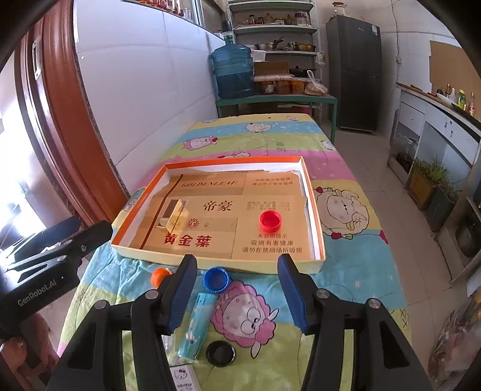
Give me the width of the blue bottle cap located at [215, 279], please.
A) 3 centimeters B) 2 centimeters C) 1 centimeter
A)

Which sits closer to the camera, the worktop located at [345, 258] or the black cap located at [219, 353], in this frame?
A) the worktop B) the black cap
B)

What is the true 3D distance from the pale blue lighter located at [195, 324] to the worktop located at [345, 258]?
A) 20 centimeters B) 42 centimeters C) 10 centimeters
A)

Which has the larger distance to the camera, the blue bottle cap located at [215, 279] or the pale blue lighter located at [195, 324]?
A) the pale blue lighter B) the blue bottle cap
B)

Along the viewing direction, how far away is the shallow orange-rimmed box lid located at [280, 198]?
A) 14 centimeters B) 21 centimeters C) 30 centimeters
C)

